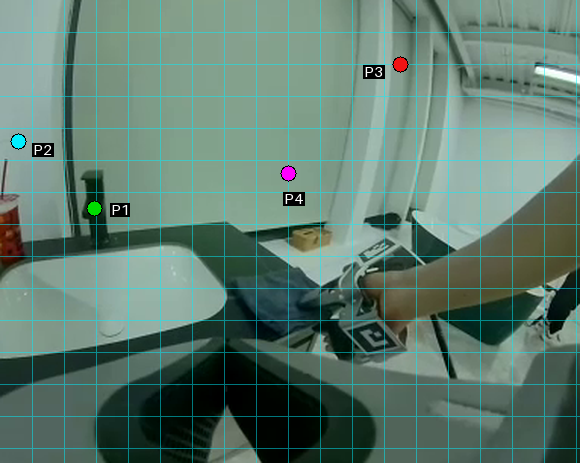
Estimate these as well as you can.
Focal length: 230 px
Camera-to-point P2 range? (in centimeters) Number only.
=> 27.8
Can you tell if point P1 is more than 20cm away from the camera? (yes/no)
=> Yes
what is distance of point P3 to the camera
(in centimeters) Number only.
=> 167.6
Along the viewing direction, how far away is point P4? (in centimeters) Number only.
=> 122.3
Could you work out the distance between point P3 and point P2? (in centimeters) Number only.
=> 243.4
